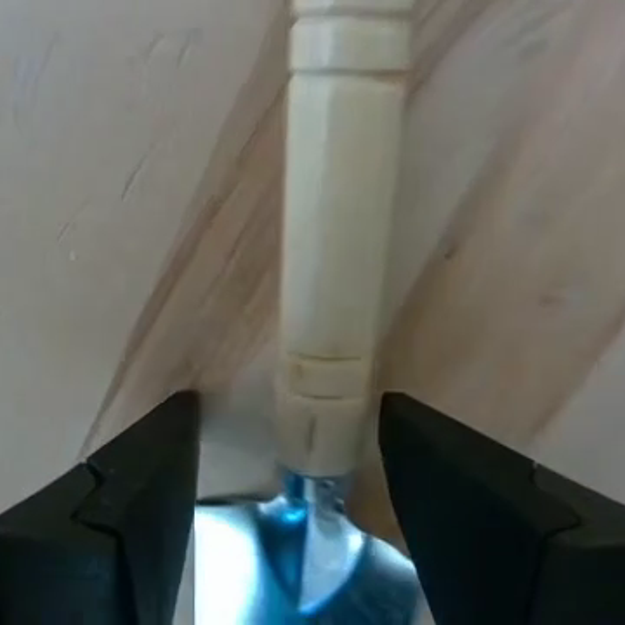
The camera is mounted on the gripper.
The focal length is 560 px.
Q: Give the end-effector-frame move to the wooden handle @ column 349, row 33, all three parts.
A: 0.2 inches to the right, then 2.6 inches up, then 0.2 inches back.
